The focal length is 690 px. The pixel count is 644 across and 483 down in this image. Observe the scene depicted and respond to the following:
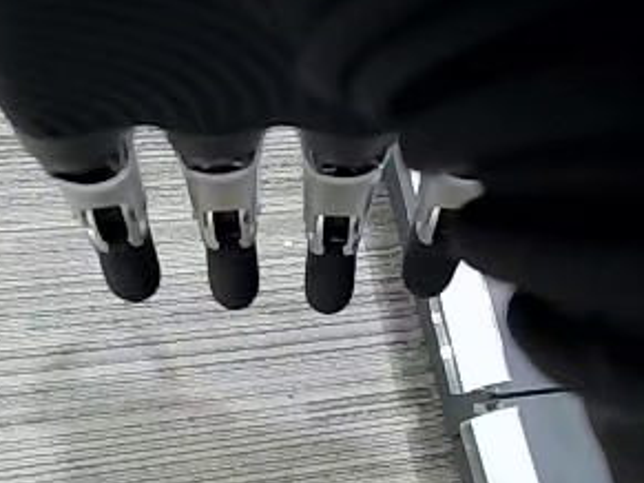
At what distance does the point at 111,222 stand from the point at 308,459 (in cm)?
47.0

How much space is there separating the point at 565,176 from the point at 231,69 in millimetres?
39

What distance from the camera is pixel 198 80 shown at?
8.5cm

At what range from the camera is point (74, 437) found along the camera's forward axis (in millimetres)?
566

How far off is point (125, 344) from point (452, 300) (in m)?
0.297

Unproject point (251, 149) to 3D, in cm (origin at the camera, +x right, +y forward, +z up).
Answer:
(-1.3, 13.1, 1.6)

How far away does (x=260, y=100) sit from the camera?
0.089 meters

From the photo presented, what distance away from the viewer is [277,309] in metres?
0.658

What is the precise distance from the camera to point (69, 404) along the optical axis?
58.0 cm

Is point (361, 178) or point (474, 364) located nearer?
point (361, 178)

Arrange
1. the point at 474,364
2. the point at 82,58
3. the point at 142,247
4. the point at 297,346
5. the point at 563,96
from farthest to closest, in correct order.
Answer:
the point at 297,346
the point at 474,364
the point at 142,247
the point at 82,58
the point at 563,96

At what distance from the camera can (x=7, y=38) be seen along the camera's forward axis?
2.96 inches

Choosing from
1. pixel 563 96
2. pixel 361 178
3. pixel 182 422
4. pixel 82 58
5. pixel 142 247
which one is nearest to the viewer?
pixel 563 96

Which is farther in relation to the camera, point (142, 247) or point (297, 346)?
point (297, 346)

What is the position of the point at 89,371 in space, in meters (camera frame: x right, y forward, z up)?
(-0.207, 0.598, -0.115)

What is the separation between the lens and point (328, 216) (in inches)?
5.65

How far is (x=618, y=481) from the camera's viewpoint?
0.092m

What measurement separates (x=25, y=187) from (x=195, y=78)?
65.4 cm

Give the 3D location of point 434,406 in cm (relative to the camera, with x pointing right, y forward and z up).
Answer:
(10.7, 63.3, -15.5)

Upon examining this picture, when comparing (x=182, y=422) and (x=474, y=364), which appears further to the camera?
(x=182, y=422)

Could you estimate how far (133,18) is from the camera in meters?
0.076

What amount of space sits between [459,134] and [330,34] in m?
0.016
